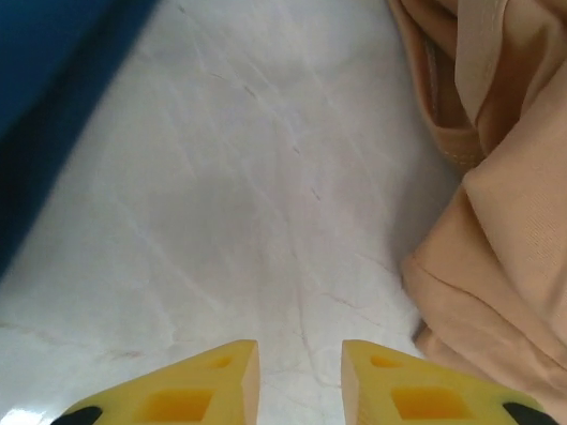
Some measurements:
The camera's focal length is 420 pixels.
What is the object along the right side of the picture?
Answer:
It is a crumpled piece of tan fabric, possibly a garment.
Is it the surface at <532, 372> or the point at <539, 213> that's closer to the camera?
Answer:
point at <539, 213>
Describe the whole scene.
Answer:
A camera looks down at a pale, marble-like surface with faint veins. Folded tan cloth lies on the right, and something dark blue and blurry fills the upper left corner. Two yellow gripper fingers reach in from the bottom edge, with nothing held between them.
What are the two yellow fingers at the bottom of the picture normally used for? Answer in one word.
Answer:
Gripping
